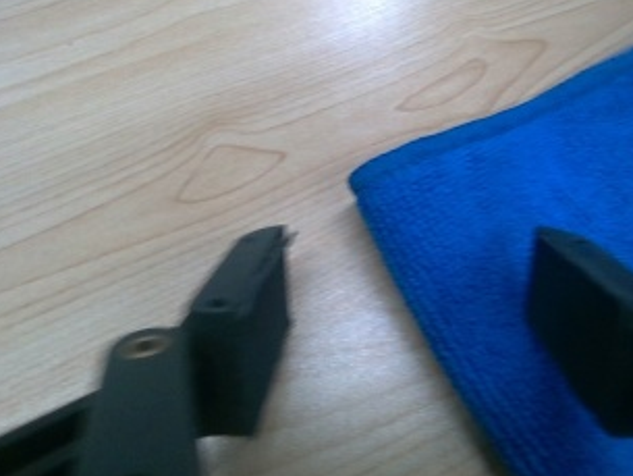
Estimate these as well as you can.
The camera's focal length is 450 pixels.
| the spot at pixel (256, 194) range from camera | 12 cm |
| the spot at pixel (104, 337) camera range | 11 cm |
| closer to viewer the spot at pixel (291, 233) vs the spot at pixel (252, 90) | the spot at pixel (291, 233) |
